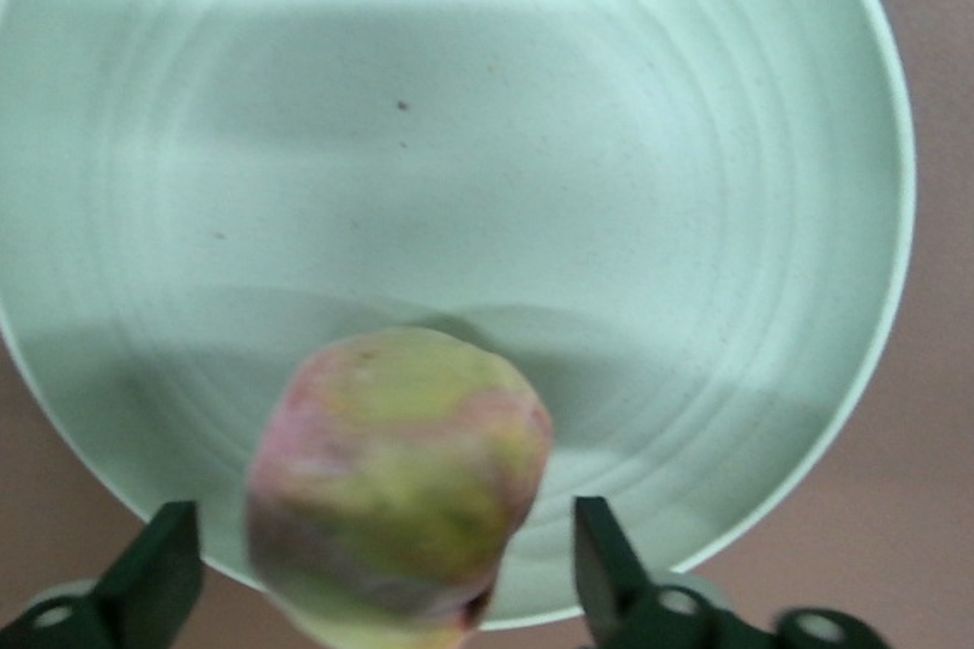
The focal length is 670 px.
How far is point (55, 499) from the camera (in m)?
0.224
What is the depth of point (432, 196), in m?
0.174
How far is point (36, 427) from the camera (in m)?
0.215
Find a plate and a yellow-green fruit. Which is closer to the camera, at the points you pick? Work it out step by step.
Plate: at (569, 115), depth ≈ 16.4 cm
Yellow-green fruit: at (394, 476), depth ≈ 12.8 cm
Compare the depths: 12.8 < 16.4
Closer to the camera: yellow-green fruit
